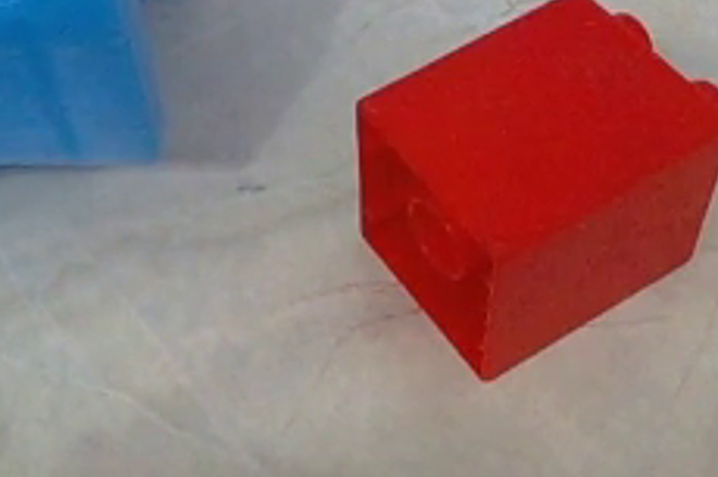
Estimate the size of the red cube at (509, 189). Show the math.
Actual span ≈ 5.0 cm
Edge pixels: (387, 264), (693, 78)
Apparent span = √((693 − 387)² + (264 − 78)²) = 358 px
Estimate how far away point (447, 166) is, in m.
0.158
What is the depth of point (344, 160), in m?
0.200
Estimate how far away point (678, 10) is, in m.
0.212
